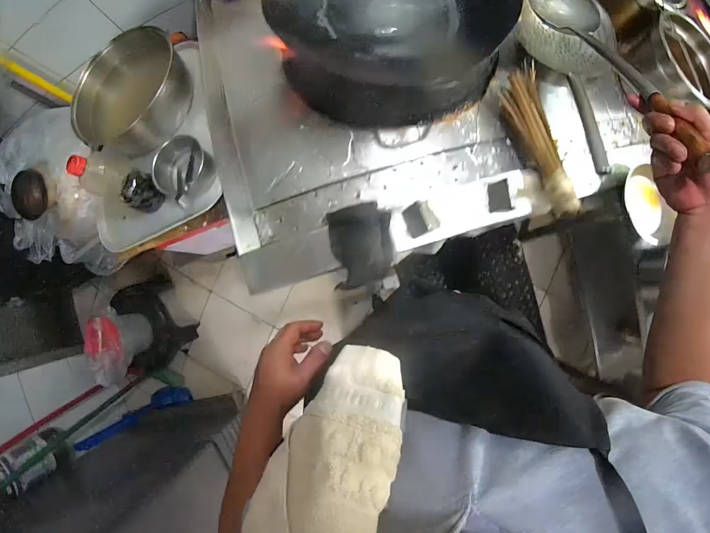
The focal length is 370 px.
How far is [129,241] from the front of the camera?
0.713m

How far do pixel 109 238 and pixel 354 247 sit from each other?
22.84 inches

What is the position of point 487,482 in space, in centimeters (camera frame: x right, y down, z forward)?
(7.3, 12.2, 17.1)

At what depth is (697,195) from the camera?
0.220 metres

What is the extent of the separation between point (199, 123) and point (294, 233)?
12.88 inches

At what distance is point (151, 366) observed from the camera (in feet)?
4.182

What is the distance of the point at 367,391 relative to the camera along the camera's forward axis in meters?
0.223

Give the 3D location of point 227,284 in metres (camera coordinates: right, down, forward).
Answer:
(-0.481, 0.064, 1.317)

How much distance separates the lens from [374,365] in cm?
23.1

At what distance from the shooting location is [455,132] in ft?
2.119

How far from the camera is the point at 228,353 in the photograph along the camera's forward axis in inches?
51.36

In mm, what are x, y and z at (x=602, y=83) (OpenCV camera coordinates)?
(553, -431, 618)

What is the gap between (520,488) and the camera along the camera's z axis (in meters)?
0.161

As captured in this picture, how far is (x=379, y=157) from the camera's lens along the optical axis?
25.85 inches

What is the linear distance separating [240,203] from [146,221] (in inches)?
9.74

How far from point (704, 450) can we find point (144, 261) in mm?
1605
